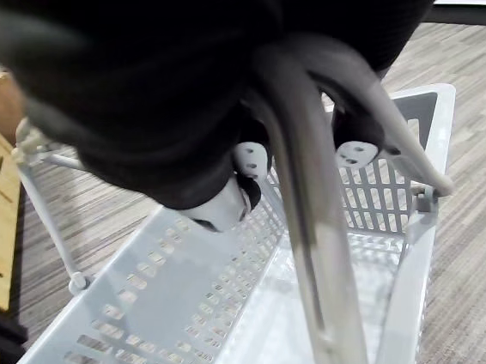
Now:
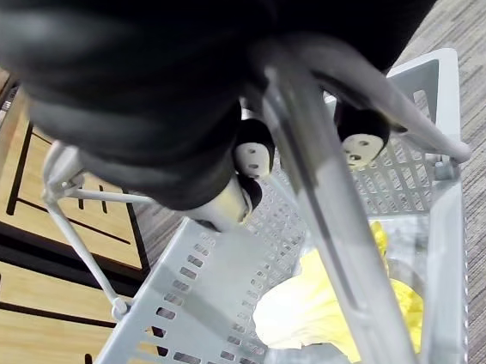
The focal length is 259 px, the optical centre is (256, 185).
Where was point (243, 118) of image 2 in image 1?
moved
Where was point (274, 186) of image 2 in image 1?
hidden
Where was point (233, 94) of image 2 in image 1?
on the gripper
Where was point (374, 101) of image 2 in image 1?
on the gripper
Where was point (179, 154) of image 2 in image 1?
on the gripper
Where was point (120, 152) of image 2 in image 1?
on the gripper
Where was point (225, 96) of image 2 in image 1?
on the gripper
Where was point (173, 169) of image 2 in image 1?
on the gripper
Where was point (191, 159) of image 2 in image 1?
on the gripper
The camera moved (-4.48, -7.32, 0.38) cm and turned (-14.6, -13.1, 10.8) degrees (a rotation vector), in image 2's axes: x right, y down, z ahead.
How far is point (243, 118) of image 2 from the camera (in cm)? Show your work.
Same point in image 1: it moved, so can't triangulate
Depth ≈ 8.9 cm
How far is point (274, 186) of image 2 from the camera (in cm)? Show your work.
Same point in image 1: hidden, so can't triangulate
Depth ≈ 38.0 cm
